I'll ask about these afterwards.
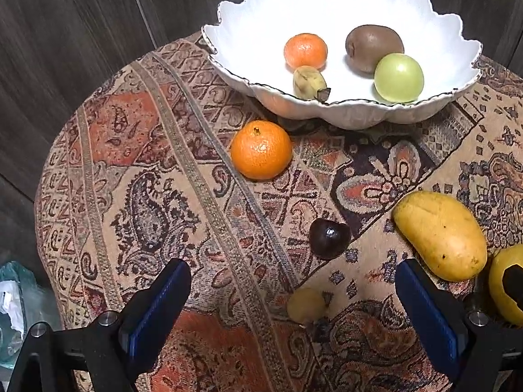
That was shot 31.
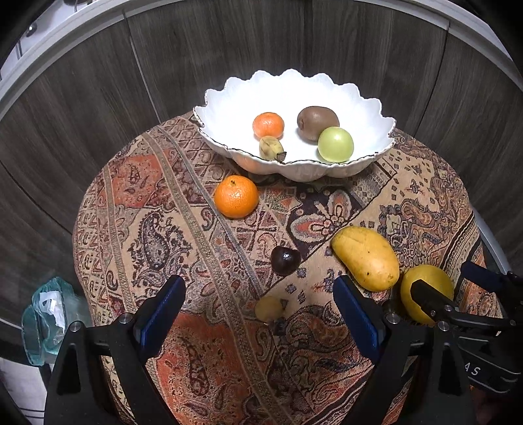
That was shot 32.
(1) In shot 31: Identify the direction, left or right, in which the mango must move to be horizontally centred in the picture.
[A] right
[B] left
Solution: [B]
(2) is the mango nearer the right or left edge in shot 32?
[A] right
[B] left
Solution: [A]
